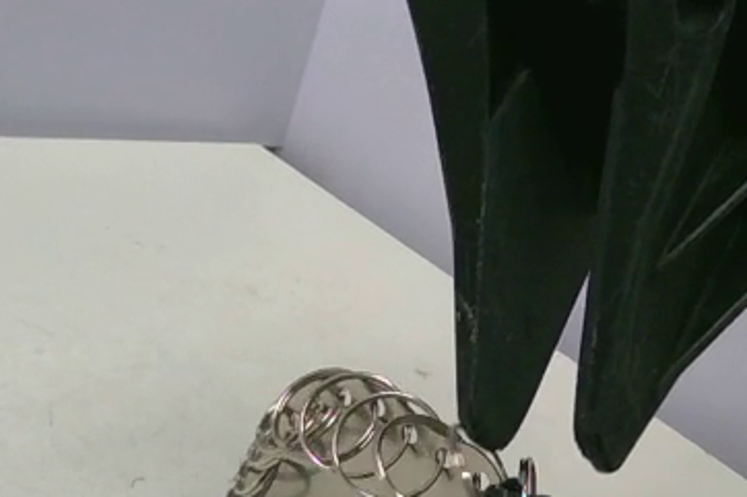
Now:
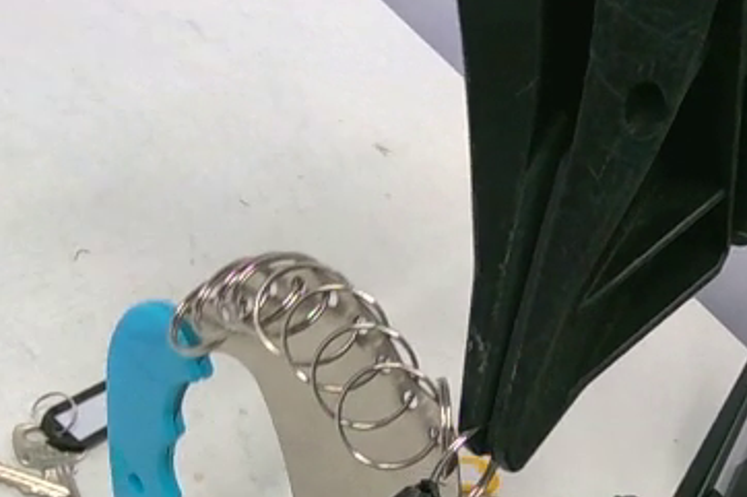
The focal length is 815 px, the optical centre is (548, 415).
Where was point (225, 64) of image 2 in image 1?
[278, 318]
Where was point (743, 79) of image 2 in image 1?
moved
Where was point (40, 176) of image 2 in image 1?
[106, 419]
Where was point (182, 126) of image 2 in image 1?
[237, 370]
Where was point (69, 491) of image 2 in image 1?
out of view
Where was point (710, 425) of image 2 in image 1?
out of view
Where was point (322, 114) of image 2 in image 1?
[366, 349]
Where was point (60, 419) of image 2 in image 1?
out of view
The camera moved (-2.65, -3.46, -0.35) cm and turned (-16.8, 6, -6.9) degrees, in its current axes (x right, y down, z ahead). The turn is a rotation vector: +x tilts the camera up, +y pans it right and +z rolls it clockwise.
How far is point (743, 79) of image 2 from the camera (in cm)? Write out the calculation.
In image 1: it moved, so can't triangulate
Estimated depth ≈ 16.1 cm
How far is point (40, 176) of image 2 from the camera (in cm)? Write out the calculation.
In image 1: (106, 419)
Lens distortion: too large to triangulate
Estimated depth ≈ 39.4 cm
